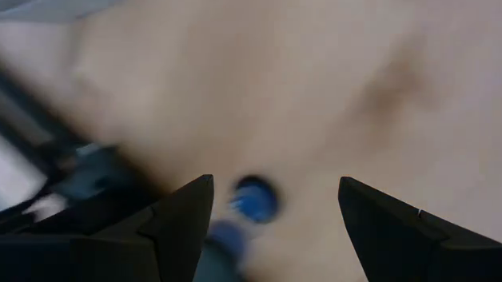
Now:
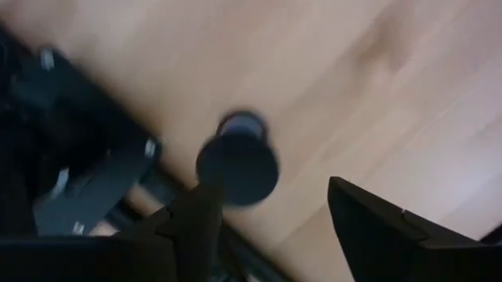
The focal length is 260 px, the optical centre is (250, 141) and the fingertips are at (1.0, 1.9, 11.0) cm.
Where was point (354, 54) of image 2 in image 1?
[370, 95]
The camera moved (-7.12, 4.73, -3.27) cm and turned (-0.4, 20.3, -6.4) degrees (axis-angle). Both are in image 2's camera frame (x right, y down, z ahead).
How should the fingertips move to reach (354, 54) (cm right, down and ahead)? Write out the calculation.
Match in image 1: (370, 95)
Lens distortion: small
Corrected for the turn = (370, 95) rotated by (0.4, -20.3, 6.4) degrees = (275, 105)
Shift in x = 275 - 354 = -79 px
Pixels from centre = 275 - 250 = 25 px
Depth = (focal length · move right - pixels from centre · move ahead) / shift = (260 · (-7.12) - 25 · (-3.27)) / (-79) = (-1851.2 - (-81.75)) / (-79) = -1769.45 / (-79) = 22.4 cm
Right of the camera = (x - centre x) · depth / focal length = (354 - 250) · 22.4 / 260 = 9.0 cm
Down from the camera = (y - centre y) · depth / focal length = (54 - 141) · 22.4 / 260 = -7.5 cm
From the fingertips = (right, down, depth) - fingertips = (9.0, -7.5, 22.4) - (1.0, 1.9, 11.0) = (8.0, -9.4, 11.4) cm
Would the fingertips close on that exact spot? no
